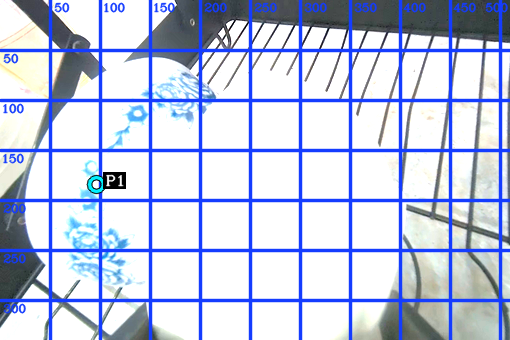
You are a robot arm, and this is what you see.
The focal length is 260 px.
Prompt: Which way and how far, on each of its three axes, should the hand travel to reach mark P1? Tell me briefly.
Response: I'd say 0.062 m to the left, 0.037 m up and 0.018 m forward.

